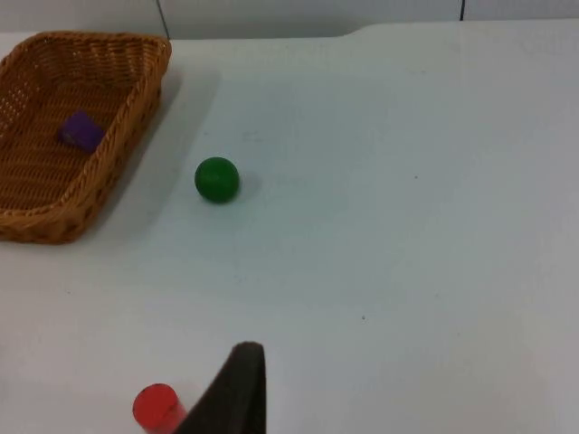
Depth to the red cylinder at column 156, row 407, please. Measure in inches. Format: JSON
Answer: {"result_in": 14.1}
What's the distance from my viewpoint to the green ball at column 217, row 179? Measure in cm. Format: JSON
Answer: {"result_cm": 52.4}
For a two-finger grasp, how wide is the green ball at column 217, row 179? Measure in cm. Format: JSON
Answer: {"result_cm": 4.3}
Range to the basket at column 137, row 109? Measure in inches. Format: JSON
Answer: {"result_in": 22.7}
